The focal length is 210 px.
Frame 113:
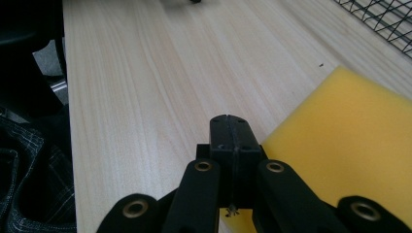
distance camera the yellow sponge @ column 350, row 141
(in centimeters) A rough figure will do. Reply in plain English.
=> The camera is separated from the yellow sponge @ column 350, row 141 by 13 centimetres.
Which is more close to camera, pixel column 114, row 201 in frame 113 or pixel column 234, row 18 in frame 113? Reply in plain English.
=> From the camera's viewpoint, the closer of pixel column 114, row 201 in frame 113 and pixel column 234, row 18 in frame 113 is pixel column 114, row 201 in frame 113.
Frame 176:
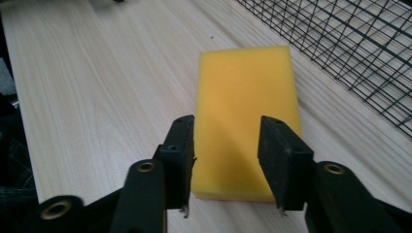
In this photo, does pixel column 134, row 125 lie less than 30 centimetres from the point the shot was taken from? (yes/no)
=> yes
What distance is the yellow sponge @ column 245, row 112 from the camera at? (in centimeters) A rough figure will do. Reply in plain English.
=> The distance between the lens and the yellow sponge @ column 245, row 112 is 14 centimetres.
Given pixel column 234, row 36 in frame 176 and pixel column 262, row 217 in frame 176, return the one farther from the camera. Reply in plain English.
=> Of pixel column 234, row 36 in frame 176 and pixel column 262, row 217 in frame 176, the more distant from the viewpoint is pixel column 234, row 36 in frame 176.
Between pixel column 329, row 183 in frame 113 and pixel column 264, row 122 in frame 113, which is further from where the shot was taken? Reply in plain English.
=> Of pixel column 264, row 122 in frame 113 and pixel column 329, row 183 in frame 113, the more distant from the viewpoint is pixel column 264, row 122 in frame 113.
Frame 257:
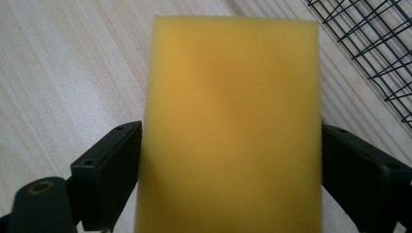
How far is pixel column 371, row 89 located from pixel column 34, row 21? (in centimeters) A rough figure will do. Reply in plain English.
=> A string stretched from pixel column 371, row 89 to pixel column 34, row 21 would measure 20 centimetres.
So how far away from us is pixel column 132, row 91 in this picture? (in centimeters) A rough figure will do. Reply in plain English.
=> From the lens, pixel column 132, row 91 is about 12 centimetres away.
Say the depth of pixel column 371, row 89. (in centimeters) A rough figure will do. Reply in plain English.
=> Measured from the camera, pixel column 371, row 89 is 11 centimetres away.
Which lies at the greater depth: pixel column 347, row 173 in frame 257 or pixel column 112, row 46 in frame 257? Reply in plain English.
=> Ranking pixel column 347, row 173 in frame 257 and pixel column 112, row 46 in frame 257 by depth, the farther comes out as pixel column 112, row 46 in frame 257.
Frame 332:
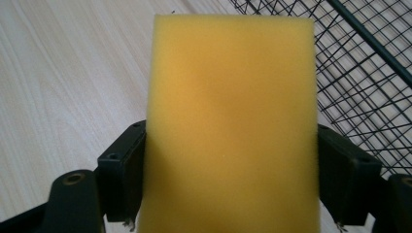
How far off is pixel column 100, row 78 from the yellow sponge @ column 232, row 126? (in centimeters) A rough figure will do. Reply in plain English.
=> The vector from the yellow sponge @ column 232, row 126 to pixel column 100, row 78 has a length of 15 centimetres.
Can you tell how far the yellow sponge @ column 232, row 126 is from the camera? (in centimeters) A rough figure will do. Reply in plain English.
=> The yellow sponge @ column 232, row 126 sits 8 centimetres from the camera.
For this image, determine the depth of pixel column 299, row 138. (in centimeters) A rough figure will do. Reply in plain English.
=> The camera sees pixel column 299, row 138 at a depth of 8 centimetres.
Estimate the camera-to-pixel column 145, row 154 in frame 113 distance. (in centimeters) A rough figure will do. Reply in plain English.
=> Pixel column 145, row 154 in frame 113 appears at a camera distance of 15 centimetres.
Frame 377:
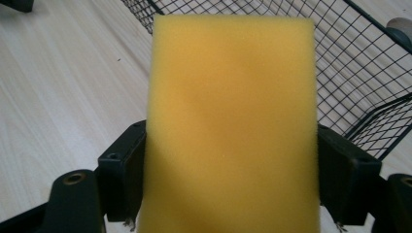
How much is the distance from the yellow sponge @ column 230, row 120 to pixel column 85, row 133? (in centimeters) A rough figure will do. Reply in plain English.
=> Measured point to point, the yellow sponge @ column 230, row 120 and pixel column 85, row 133 are 20 centimetres apart.
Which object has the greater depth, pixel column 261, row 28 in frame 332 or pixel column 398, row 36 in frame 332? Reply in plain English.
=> When pixel column 261, row 28 in frame 332 and pixel column 398, row 36 in frame 332 are compared by camera distance, the farther is pixel column 398, row 36 in frame 332.
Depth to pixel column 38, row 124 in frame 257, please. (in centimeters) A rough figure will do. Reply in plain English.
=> The camera sees pixel column 38, row 124 in frame 257 at a depth of 11 centimetres.
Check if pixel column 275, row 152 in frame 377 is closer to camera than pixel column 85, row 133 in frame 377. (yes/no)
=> yes
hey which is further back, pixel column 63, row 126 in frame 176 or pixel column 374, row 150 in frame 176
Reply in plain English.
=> Of pixel column 63, row 126 in frame 176 and pixel column 374, row 150 in frame 176, the camera is farther from pixel column 63, row 126 in frame 176.
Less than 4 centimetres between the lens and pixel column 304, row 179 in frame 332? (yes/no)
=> no
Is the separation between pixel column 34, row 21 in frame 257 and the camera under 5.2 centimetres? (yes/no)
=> no
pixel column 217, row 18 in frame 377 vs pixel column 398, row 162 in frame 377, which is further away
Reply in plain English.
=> Between pixel column 217, row 18 in frame 377 and pixel column 398, row 162 in frame 377, the greater distance from the camera belongs to pixel column 398, row 162 in frame 377.
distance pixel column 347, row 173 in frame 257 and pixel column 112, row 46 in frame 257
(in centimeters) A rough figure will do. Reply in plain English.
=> Pixel column 347, row 173 in frame 257 and pixel column 112, row 46 in frame 257 sit about 13 centimetres from each other.
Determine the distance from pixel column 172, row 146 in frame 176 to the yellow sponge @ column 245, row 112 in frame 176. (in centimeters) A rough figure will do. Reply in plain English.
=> In the real scene, pixel column 172, row 146 in frame 176 and the yellow sponge @ column 245, row 112 in frame 176 are separated by 8 centimetres, point to point.
